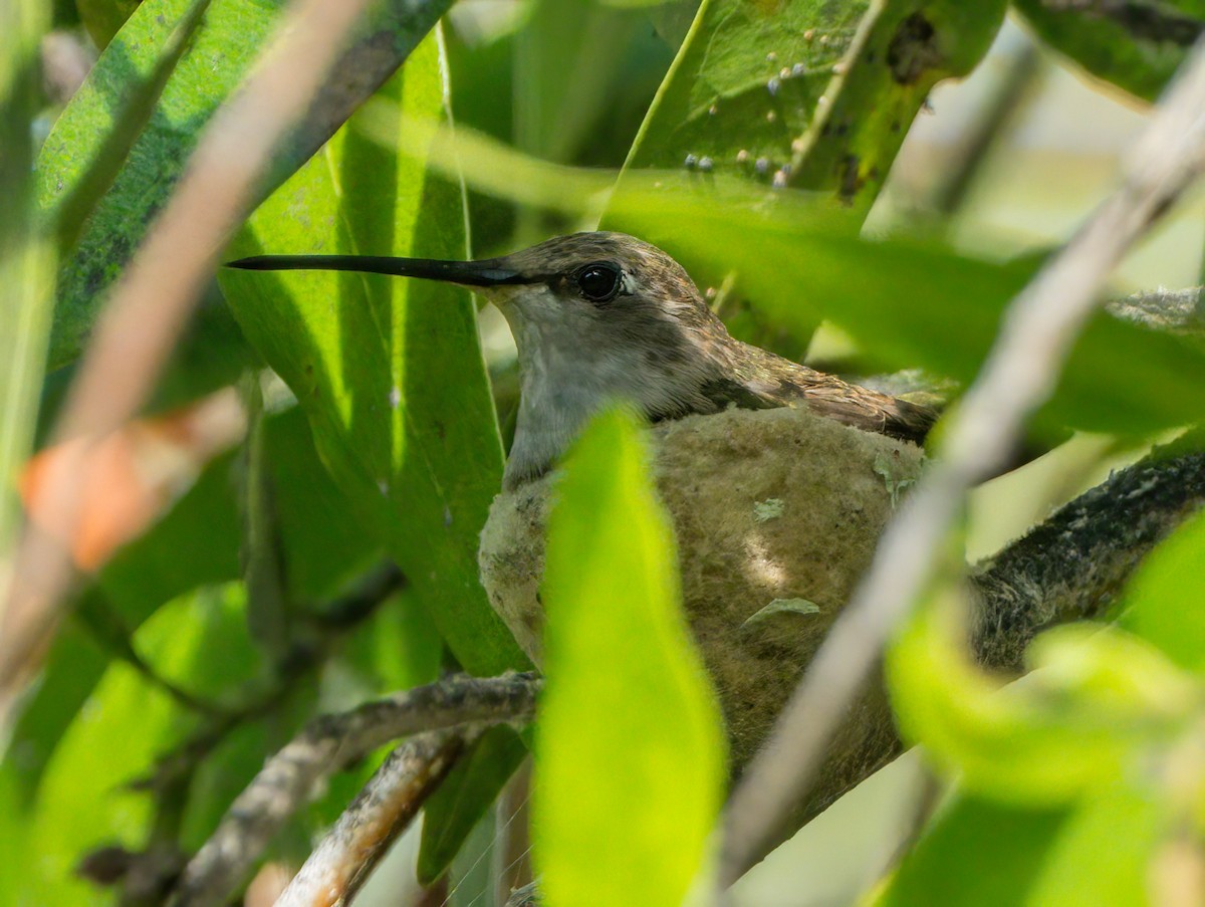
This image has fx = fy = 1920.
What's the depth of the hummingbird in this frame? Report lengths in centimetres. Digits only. 11.6
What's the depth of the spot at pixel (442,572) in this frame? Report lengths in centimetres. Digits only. 10.8
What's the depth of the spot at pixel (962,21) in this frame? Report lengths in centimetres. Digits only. 11.1
